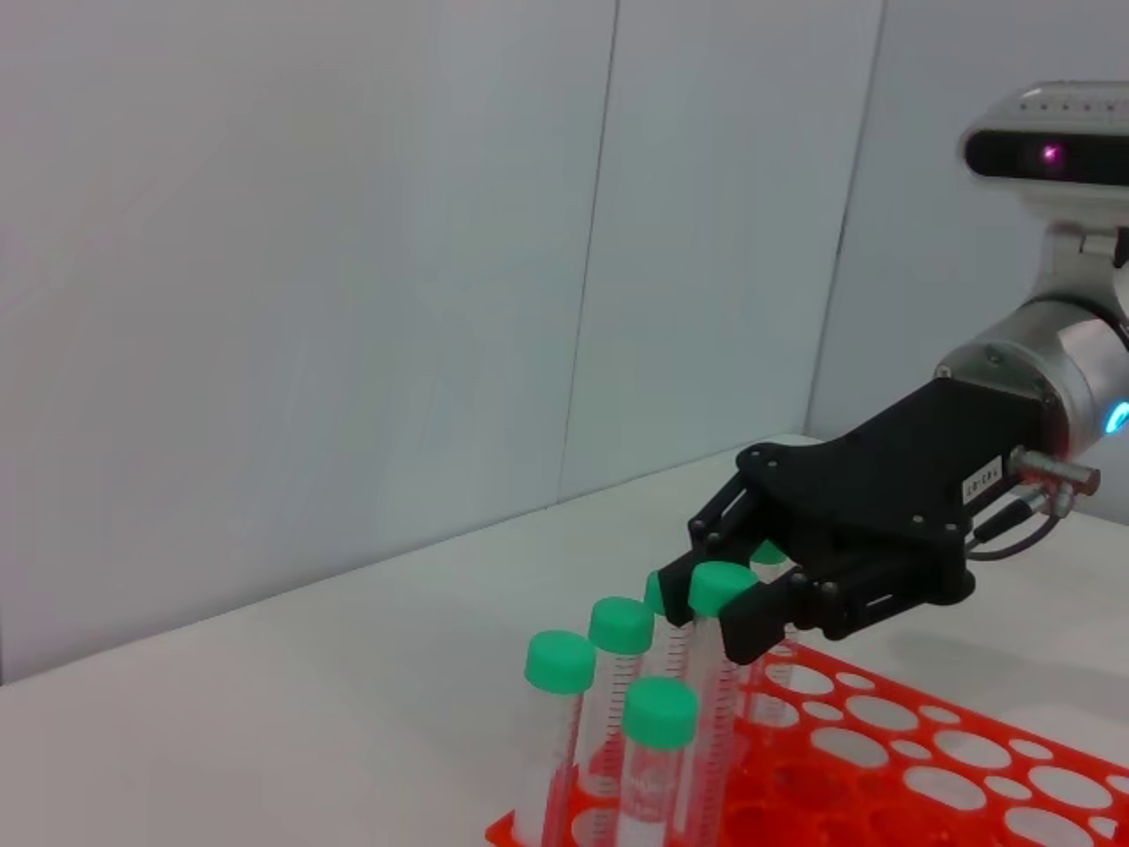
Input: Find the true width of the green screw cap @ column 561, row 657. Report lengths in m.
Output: 0.019
